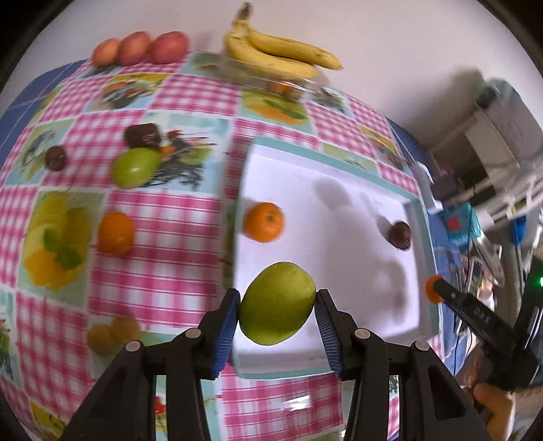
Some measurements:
Which is further into the scene, the white tray at (339, 244) or the checked tablecloth at (163, 278)? Use a full sentence. Between the white tray at (339, 244) and the checked tablecloth at (163, 278), the greater distance from the camera belongs to the white tray.
Give your best guess for how wide the green fruit at (277, 303) is. Roughly is fine. Use a full sentence. A gripper closing on the green fruit at (277, 303) needs an opening of about 0.04 metres.
Compute the depth of the green fruit at (277, 303) in camera coordinates. Roughly is fine. Use a full sentence. From the lens, the green fruit at (277, 303) is about 0.10 metres away.
